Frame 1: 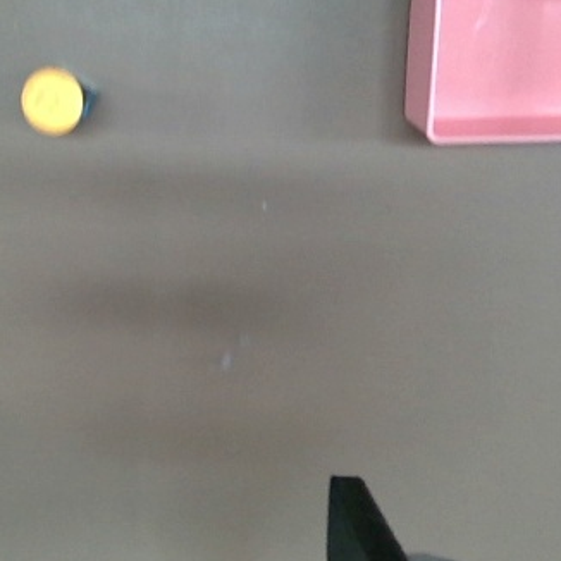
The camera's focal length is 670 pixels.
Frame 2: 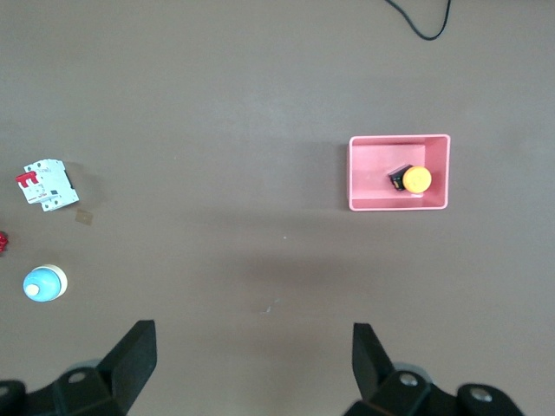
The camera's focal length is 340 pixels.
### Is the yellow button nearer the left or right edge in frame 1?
left

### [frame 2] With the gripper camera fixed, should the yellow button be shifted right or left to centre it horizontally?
left

